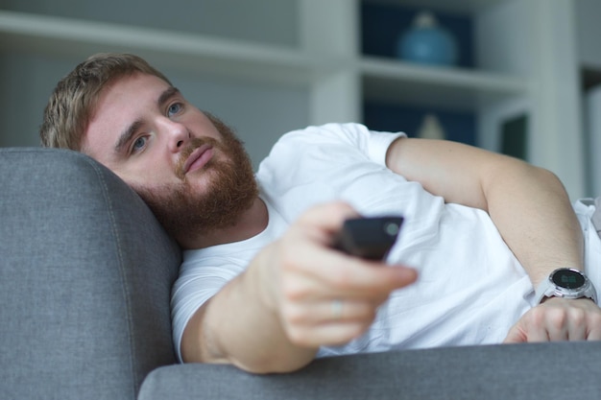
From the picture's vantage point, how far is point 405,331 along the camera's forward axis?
1.16 metres

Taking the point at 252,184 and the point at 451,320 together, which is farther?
the point at 252,184

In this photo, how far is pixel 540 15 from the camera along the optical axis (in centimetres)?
335

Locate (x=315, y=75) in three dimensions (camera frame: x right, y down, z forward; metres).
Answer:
(0.06, -0.48, 3.06)

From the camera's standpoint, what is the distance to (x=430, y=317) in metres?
1.17

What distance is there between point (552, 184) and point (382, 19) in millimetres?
2351

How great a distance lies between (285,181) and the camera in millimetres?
1492

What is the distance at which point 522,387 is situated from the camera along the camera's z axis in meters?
0.82

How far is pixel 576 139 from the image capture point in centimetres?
327

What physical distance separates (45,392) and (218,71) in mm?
2217

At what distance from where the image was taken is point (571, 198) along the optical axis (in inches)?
125

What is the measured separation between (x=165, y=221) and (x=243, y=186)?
17 cm

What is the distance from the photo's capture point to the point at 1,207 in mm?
933

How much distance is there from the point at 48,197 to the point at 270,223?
539mm

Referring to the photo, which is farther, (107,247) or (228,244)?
(228,244)

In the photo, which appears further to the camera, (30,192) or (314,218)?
(30,192)

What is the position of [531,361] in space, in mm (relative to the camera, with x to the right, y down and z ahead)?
(243, 170, 834)

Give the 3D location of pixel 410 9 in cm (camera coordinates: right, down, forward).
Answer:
(51, -88, 364)

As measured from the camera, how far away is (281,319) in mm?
701

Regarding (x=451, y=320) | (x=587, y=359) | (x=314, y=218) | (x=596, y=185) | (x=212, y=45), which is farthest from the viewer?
(x=596, y=185)

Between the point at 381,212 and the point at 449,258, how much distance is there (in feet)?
0.44

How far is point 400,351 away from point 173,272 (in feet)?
1.60

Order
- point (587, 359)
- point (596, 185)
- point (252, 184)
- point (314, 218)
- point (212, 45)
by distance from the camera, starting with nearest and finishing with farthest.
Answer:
point (314, 218) → point (587, 359) → point (252, 184) → point (212, 45) → point (596, 185)
